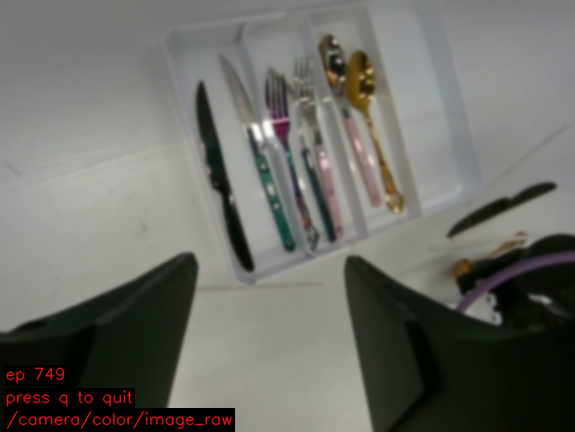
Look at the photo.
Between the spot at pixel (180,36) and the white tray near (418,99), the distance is 30.7 cm.
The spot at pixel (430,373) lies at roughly 6.5 cm from the camera.
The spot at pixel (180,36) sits 35.0 cm from the camera.
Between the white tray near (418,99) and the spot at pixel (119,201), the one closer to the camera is the spot at pixel (119,201).
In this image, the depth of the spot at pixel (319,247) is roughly 42.5 cm.
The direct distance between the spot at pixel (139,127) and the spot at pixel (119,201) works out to 8.0 cm.
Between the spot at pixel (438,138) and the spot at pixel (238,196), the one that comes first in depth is the spot at pixel (238,196).
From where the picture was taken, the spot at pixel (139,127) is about 36.8 cm away.
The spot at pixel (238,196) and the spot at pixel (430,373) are 34.5 cm apart.
